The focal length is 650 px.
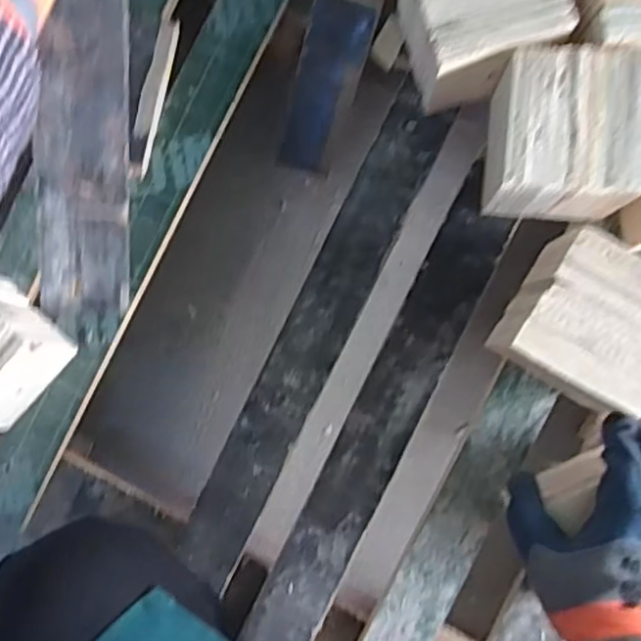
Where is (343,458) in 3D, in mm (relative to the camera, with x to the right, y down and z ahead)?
(15, 112, 531)

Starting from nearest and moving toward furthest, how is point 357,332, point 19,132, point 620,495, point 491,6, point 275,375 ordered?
point 19,132, point 620,495, point 491,6, point 275,375, point 357,332

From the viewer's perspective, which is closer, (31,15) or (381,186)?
(31,15)

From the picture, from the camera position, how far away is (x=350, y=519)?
1.732ft

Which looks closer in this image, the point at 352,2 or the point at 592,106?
the point at 592,106

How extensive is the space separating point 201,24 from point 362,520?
439 mm

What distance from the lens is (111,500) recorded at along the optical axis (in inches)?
21.48

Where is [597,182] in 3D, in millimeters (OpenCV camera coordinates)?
(178, -91, 453)

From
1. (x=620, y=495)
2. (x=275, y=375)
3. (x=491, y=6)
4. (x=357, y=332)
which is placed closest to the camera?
(x=620, y=495)

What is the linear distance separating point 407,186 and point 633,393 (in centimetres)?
22.9

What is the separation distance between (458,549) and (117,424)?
0.35m

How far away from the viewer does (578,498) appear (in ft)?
1.45

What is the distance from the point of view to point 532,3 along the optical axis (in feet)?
1.50

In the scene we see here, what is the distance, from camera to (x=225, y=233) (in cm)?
66.6

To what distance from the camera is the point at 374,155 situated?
55.1cm

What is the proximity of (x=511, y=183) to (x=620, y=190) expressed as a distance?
0.07m

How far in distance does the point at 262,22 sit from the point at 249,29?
13 mm

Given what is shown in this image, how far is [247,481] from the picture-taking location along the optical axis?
53.1 centimetres

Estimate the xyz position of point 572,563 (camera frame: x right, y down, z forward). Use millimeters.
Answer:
(146, 144, 403)

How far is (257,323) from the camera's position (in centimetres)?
66.9

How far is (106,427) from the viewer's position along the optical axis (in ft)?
2.16

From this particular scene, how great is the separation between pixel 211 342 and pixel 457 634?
36.3 centimetres

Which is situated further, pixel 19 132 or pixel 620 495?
pixel 620 495
